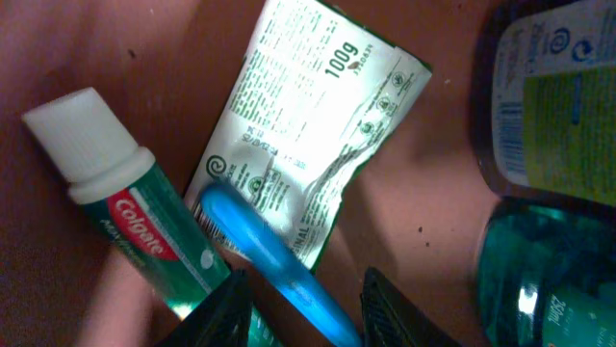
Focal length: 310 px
### How far to the side of the end effector does the teal Listerine bottle at pixel (546, 274) lie? Round it.
The left-right offset of the teal Listerine bottle at pixel (546, 274) with respect to the end effector is 9 cm right.

### If we only count the gripper's forward direction, how far is the teal Listerine bottle at pixel (546, 274) from the fingertips? Round it.
The approach-axis offset between the TCP and the teal Listerine bottle at pixel (546, 274) is 2 cm.

